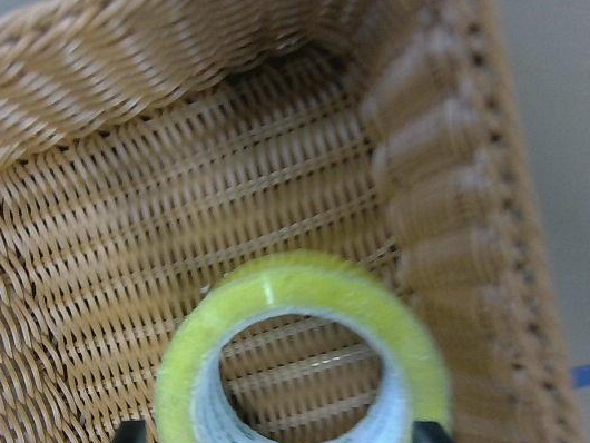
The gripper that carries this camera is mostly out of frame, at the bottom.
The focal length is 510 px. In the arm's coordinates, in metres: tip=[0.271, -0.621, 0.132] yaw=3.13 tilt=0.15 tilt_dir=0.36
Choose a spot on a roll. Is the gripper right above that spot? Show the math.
Roll: pixel (301, 281)
Where the gripper would land: (290, 333)
Error right in the picture ≈ 0.006 m
Error up in the picture ≈ 0.039 m
Picture right, in the arm's axes = (cos(yaw), sin(yaw)) = (cos(3.13), sin(3.13)) = (-1.000, 0.012)
Picture up, in the arm's axes = (-sin(yaw), cos(yaw)) = (-0.012, -1.000)
Move = error right * picture right + error up * picture up = 0.006 * (-1.000, 0.012) + 0.039 * (-0.012, -1.000) = (-0.006, -0.039) m
New position = tip + move = (0.271, -0.621) + (-0.006, -0.039) = (0.265, -0.660) m
Distance to move = sqrt((-0.006)^2 + (-0.039)^2) = 0.039 m
Lined up (within 0.02 m)? 0.039 >= 0.02, so no
